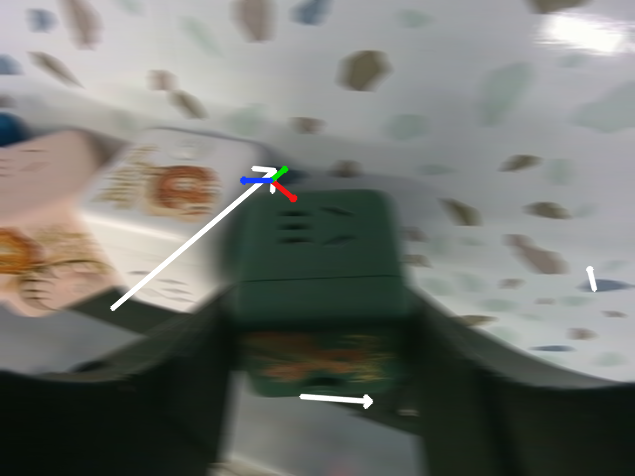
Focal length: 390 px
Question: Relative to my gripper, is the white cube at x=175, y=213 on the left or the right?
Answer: left

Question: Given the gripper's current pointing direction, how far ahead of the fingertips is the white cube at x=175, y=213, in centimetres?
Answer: 1.3

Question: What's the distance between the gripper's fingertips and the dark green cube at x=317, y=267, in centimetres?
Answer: 3.2

